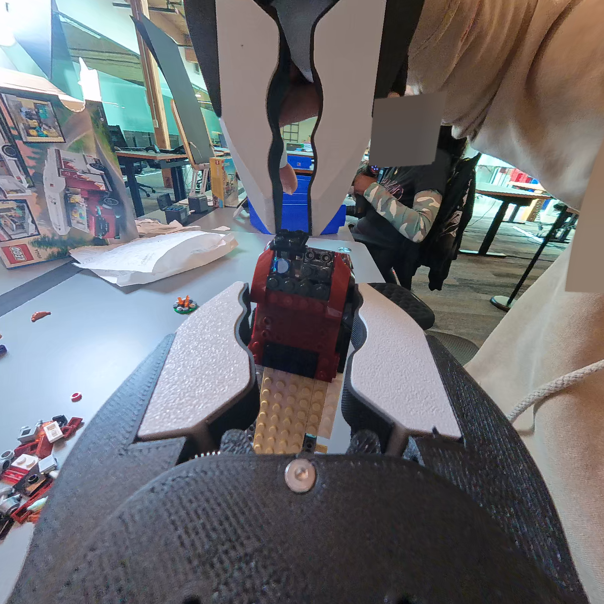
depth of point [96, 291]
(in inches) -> 15.8 in
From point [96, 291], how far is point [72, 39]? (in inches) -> 248.0 in
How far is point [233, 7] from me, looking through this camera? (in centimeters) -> 10.1 cm
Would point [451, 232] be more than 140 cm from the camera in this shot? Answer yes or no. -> no
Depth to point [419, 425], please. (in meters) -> 0.063 m
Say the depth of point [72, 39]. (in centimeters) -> 394.6 cm
